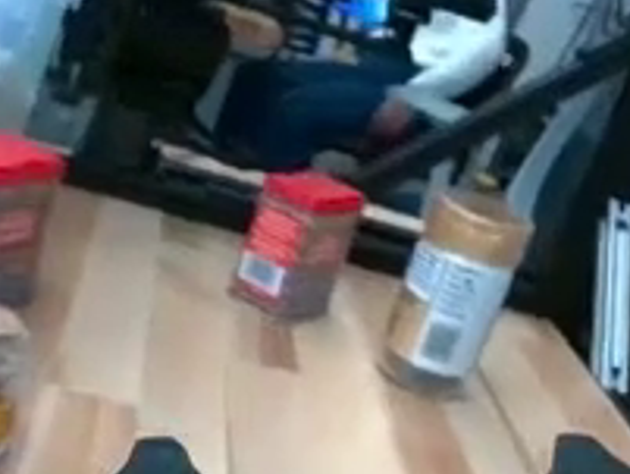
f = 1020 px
Q: Is the spot at column 211, row 10 or the spot at column 546, row 252 the nearer one?
A: spot at column 211, row 10
Q: What's the camera's distance to the spot at column 183, row 240 (centimeters)? Just the number.
A: 74
Q: I'm trying to tell which is farther from the camera, the spot at column 205, row 371 or the spot at column 606, row 252.
A: spot at column 606, row 252
